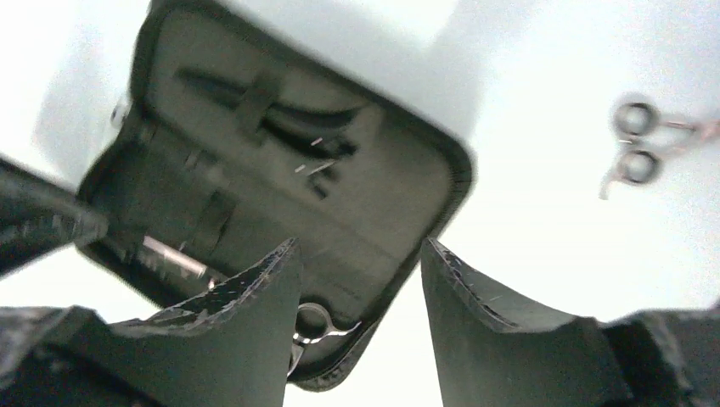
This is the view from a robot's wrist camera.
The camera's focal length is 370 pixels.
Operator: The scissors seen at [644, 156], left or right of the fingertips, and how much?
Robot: 19.1 cm right
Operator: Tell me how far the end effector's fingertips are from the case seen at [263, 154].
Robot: 11.1 cm
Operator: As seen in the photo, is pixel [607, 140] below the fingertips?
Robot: no
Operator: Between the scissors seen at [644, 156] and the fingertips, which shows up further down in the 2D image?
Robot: the fingertips
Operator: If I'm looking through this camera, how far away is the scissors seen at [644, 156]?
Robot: 24.5 cm
